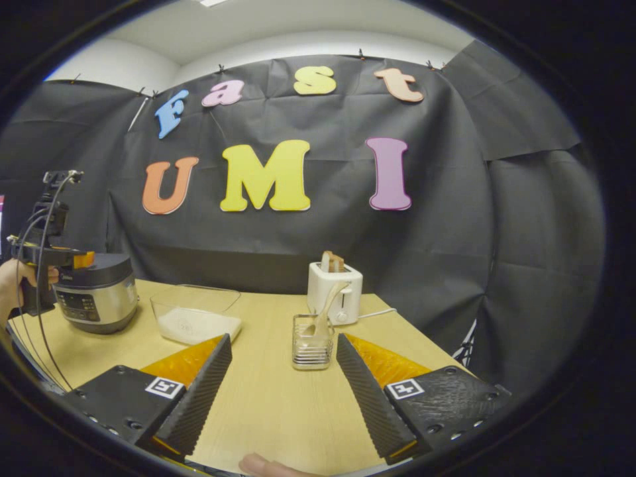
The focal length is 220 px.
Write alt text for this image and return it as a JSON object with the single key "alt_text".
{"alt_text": "Fisheye view of a pale wooden table with kitchen items, two gripper jaws in front, and colorful letters on a black backdrop."}
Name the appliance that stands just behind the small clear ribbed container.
A white toaster
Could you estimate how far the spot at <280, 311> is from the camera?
65.2 cm.
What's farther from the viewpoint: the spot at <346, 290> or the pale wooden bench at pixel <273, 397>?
The spot at <346, 290>.
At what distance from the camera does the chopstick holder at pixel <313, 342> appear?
35.9 cm.
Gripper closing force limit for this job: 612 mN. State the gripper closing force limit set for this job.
612 mN
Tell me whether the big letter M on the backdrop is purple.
No, the big letter M is yellow.
